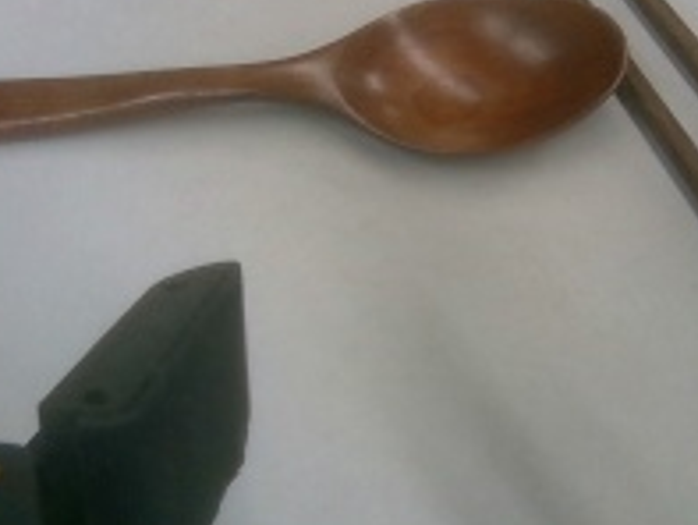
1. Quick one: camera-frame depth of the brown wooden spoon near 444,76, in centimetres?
Roughly 16.9 cm
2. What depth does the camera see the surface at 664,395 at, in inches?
Roughly 6.5 in
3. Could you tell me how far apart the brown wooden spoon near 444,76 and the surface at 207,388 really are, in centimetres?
Roughly 10.6 cm
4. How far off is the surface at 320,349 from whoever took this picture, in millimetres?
Roughly 174 mm
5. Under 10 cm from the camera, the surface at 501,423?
No
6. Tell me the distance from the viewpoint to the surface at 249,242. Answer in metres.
Roughly 0.182 m
